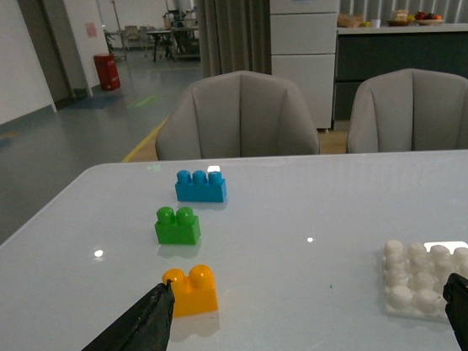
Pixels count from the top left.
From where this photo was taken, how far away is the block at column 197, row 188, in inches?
Depth: 26.1 in.

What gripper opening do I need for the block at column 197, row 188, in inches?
My estimate is 2.4 in.

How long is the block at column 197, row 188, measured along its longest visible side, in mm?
I make the block at column 197, row 188 about 101 mm.

